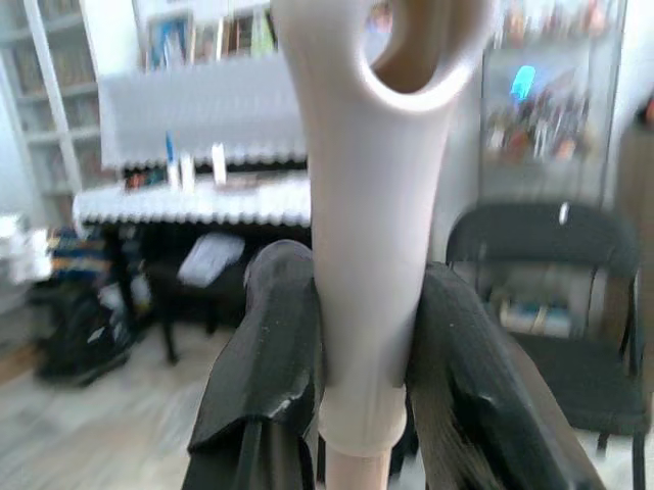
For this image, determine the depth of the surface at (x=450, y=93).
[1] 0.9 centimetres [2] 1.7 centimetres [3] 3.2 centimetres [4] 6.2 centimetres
4
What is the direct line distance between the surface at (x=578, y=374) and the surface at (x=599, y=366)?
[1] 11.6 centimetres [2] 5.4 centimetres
2
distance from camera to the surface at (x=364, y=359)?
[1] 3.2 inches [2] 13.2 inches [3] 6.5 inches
1
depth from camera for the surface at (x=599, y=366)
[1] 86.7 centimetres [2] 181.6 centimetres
1
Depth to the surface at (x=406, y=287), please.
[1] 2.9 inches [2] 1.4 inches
1
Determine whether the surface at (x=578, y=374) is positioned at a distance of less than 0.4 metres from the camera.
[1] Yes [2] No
2
